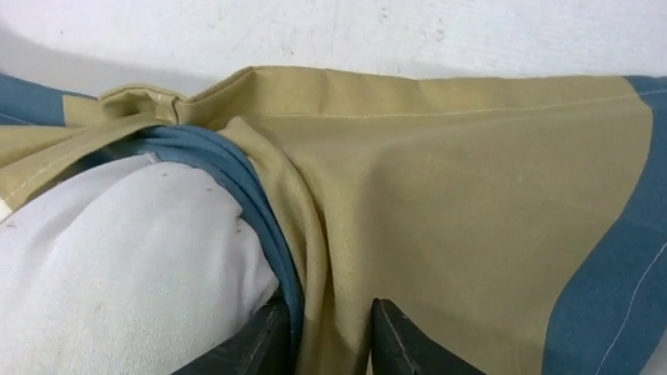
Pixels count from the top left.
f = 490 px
[request] Depth estimate for the pillowcase at 434,178, please. (in mm) Leave out the unit.
[reply] 192
[request] What lateral offset do the fingertips have to make up to be aligned with the pillowcase at 434,178? (in mm) Leave out the unit. Use signs: + is right.
[reply] +45
